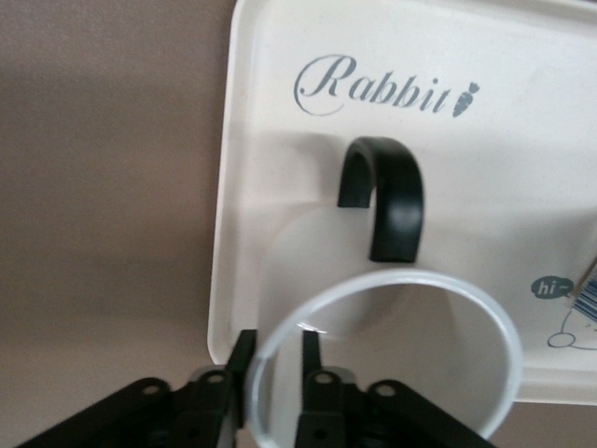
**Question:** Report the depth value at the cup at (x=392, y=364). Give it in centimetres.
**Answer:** 18.7 cm from the camera.

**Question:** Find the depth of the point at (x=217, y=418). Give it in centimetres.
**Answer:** Roughly 9.6 cm from the viewpoint.

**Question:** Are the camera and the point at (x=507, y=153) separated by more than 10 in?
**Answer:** no

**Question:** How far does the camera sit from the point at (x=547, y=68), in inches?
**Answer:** The point at (x=547, y=68) sits about 6.6 in away.

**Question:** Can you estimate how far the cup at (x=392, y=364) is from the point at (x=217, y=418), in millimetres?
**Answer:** Roughly 117 mm in a straight line.

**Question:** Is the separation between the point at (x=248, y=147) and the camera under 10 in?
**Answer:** yes

